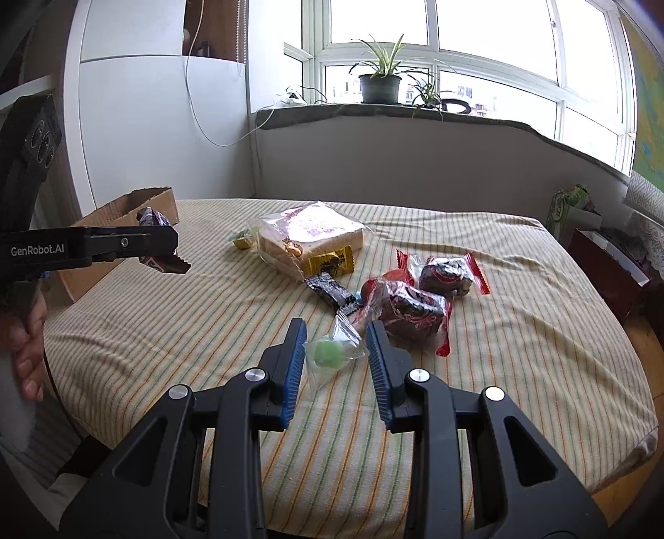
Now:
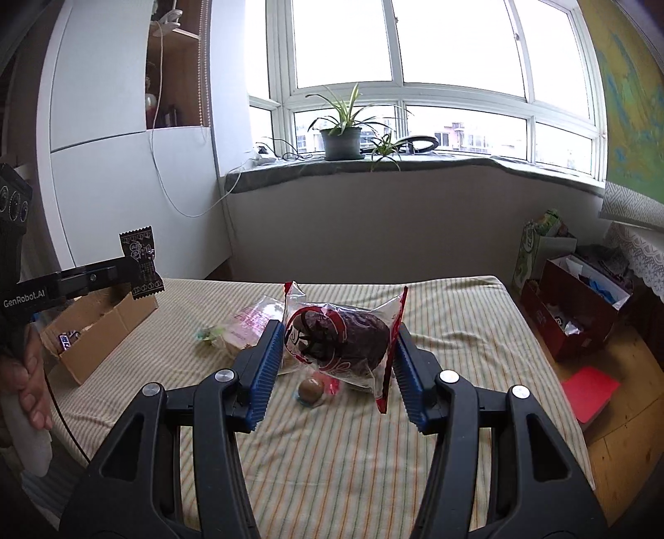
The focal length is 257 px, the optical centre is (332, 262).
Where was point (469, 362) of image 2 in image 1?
[535, 283]
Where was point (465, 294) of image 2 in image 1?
[516, 228]
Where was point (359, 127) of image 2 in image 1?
[399, 77]
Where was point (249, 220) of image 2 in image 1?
[278, 158]
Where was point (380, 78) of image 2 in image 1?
[415, 41]
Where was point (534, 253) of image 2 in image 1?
[563, 222]
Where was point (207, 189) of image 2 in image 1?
[237, 122]
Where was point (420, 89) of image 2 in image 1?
[455, 57]
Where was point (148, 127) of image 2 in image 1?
[184, 54]
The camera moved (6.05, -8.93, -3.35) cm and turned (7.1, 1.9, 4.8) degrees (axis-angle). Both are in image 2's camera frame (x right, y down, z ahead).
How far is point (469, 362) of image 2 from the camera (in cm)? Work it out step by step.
Match in image 1: (535, 283)
Lens distortion: too large to triangulate
Estimated depth ≈ 26.2 cm
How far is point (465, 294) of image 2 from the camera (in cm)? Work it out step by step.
Match in image 1: (516, 228)
Lens distortion: too large to triangulate
Estimated depth ≈ 38.3 cm
